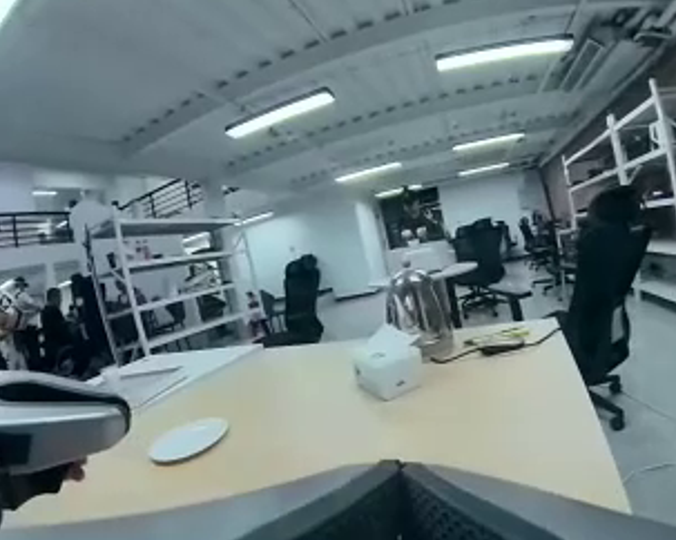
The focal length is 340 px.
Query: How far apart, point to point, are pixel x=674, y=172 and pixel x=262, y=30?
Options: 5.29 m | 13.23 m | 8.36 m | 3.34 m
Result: 3.34 m
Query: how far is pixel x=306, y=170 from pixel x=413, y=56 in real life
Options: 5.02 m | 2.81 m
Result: 2.81 m
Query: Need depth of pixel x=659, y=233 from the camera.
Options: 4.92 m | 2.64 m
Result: 2.64 m
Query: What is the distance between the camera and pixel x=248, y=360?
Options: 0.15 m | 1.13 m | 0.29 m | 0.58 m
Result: 1.13 m
